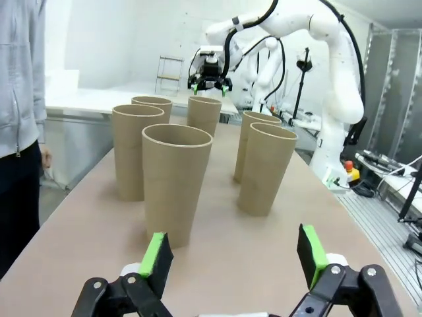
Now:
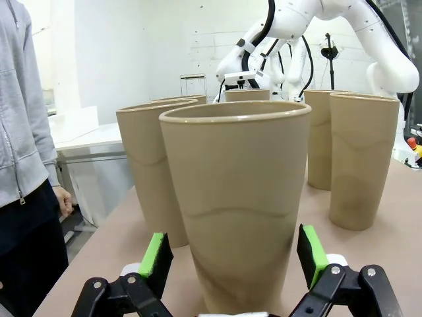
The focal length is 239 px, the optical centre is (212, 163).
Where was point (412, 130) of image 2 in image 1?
[356, 154]
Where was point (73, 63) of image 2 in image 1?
[65, 25]
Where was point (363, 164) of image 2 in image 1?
[261, 173]
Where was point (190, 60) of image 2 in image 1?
[173, 39]
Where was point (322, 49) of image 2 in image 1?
[298, 61]
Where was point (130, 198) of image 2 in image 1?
[104, 164]
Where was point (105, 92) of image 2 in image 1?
[88, 56]
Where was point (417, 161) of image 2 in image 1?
[349, 182]
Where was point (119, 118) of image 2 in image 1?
[115, 116]
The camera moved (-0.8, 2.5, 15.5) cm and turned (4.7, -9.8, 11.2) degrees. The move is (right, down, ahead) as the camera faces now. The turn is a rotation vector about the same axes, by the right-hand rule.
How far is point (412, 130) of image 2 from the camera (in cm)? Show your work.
Same point in image 1: (356, 154)
Lens distortion: too large to triangulate
Estimated depth ≈ 88.1 cm
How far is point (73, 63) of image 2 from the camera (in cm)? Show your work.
Same point in image 1: (65, 25)
Lens distortion: too large to triangulate
Estimated depth ≈ 145.9 cm
